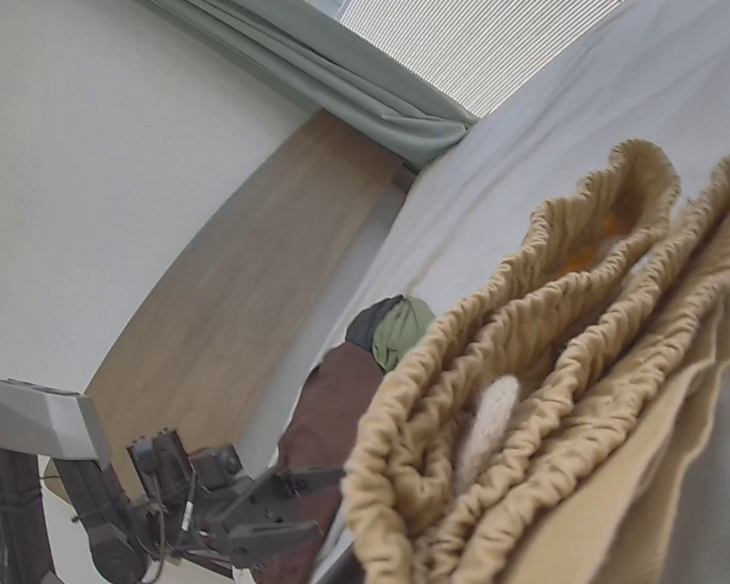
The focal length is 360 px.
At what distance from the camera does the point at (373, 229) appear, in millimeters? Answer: 1263
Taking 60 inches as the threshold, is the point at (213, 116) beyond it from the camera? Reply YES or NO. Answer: NO
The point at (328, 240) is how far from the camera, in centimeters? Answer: 117.8
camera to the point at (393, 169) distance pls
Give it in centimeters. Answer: 137.7
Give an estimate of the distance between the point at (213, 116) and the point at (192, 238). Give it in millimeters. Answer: 495
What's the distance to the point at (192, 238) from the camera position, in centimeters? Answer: 104.1
